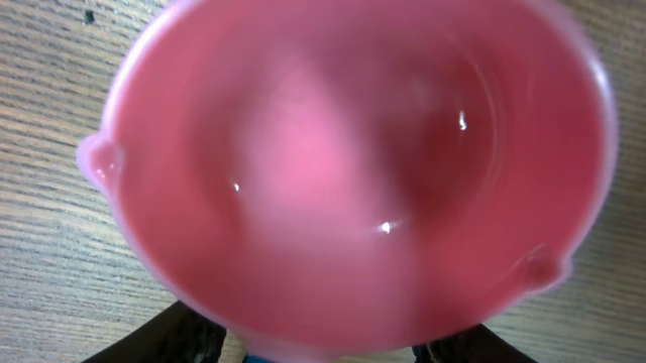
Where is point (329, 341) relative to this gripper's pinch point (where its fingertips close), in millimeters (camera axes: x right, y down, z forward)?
(2, 0, -27)

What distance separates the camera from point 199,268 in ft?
0.239

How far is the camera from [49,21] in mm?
73

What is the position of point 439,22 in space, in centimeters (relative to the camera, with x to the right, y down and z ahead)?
(2.5, -3.5, 7.1)

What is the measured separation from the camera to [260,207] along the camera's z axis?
3.34 inches

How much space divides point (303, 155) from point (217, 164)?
2.1 cm

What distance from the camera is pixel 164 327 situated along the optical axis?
0.214 feet

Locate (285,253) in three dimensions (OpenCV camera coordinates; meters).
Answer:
(-0.010, 0.018, 0.083)

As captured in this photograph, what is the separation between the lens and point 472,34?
0.235 feet

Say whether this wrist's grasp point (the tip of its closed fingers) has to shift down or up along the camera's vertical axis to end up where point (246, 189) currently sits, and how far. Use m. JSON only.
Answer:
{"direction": "up", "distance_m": 0.032}

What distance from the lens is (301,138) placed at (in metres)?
0.081

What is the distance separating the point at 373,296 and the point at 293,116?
0.154 ft

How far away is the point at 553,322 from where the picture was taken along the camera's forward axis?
112 mm

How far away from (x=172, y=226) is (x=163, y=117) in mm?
24

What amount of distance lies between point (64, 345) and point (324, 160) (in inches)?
4.26

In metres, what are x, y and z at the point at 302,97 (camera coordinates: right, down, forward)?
(-0.005, -0.020, 0.077)

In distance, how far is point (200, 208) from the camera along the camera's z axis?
78 millimetres

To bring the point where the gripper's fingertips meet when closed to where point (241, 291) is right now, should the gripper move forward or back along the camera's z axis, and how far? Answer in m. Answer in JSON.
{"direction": "back", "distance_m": 0.022}

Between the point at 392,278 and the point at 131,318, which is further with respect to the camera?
the point at 131,318

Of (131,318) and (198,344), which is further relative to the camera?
(131,318)

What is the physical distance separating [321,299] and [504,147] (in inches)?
2.26

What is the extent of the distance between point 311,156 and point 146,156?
0.122 feet

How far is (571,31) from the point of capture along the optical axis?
75 mm

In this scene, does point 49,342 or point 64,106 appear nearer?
point 64,106

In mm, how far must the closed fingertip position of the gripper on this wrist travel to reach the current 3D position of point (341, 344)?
27
